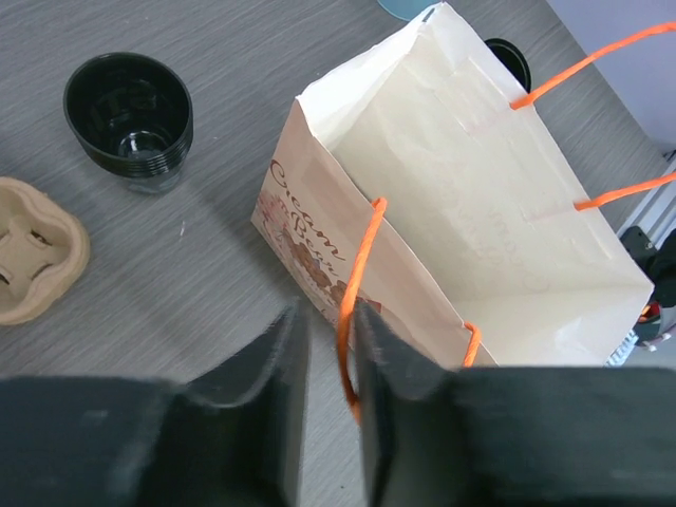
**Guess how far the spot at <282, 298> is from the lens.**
0.450 m.

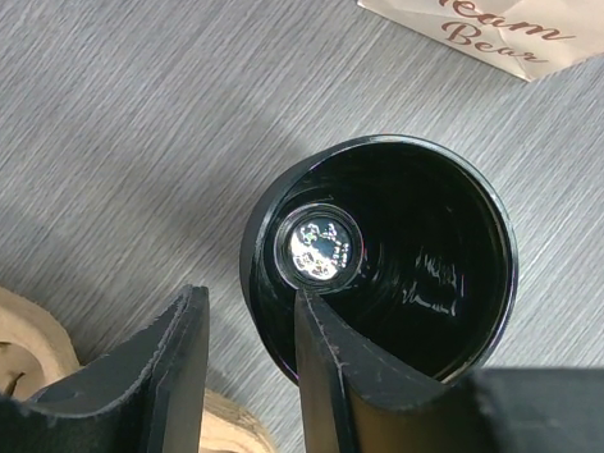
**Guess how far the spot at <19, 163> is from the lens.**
0.256 m.

